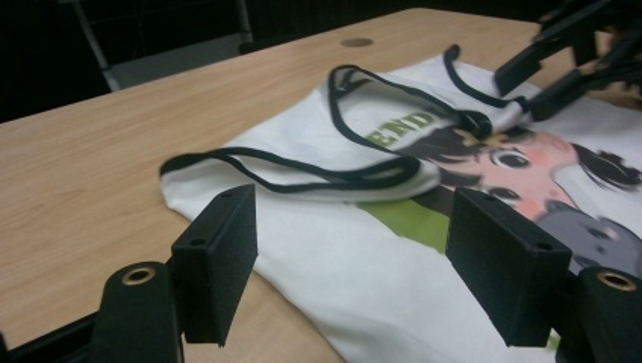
- What's the depth of the point at column 359, row 242 in this frame in inches?
- 7.1 in
- In three-dimensional space, how far apart are the point at column 613, row 127 and the point at column 0, row 155 in inches?
- 20.3 in
- Hey, which is nearer the camera, the point at column 467, row 120 or the point at column 259, row 191?
- the point at column 259, row 191
- How much greater is the camera distance to the point at column 613, row 127 than to the point at column 435, row 176 in inches?
- 1.9 in
- Okay, the point at column 0, row 155 versus the point at column 197, row 212: which one's closer to the camera?
- the point at column 197, row 212
- If I drew a straight line from the point at column 435, row 176 to the point at column 467, row 120, how long would it be in inches?
- 3.6 in
- Length of the straight line joining the point at column 197, row 212 and the point at column 359, row 242 in inches?
- 4.0 in
